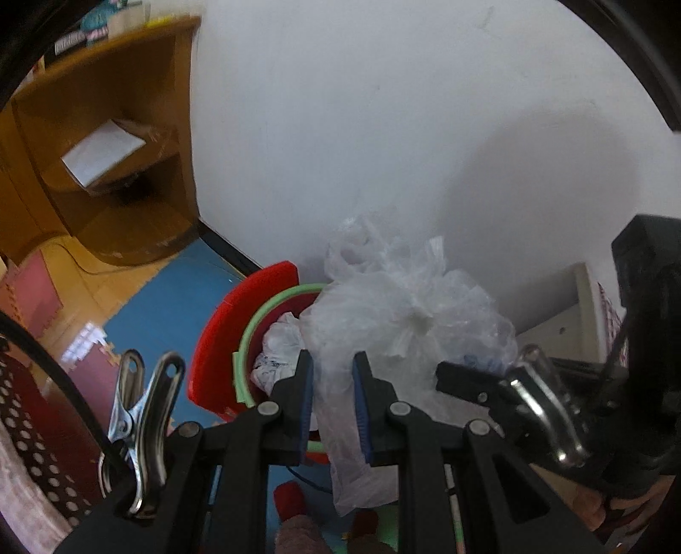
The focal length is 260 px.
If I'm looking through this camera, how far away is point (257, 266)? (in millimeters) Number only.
827
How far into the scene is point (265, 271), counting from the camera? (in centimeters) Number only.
40.9
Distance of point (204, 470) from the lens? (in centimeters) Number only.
6.2
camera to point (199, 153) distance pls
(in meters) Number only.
0.572
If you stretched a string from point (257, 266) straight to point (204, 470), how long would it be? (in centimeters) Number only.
80.1
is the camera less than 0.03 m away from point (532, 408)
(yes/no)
no
